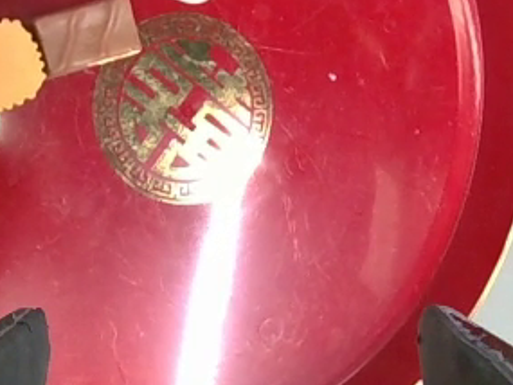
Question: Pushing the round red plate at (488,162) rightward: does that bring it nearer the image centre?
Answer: No.

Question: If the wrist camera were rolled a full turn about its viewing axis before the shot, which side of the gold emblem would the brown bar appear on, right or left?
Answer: Left.

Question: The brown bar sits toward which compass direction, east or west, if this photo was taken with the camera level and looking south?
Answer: East.

